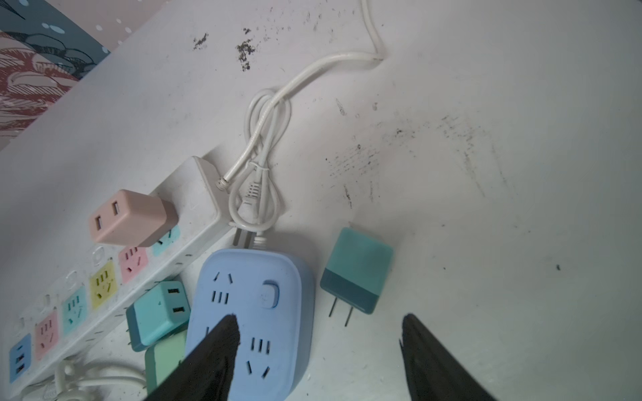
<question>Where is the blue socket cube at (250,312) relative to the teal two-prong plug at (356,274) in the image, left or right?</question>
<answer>left</answer>
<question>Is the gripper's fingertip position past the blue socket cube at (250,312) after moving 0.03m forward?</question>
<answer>nope</answer>
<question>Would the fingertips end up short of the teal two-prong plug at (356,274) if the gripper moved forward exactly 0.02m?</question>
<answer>yep</answer>
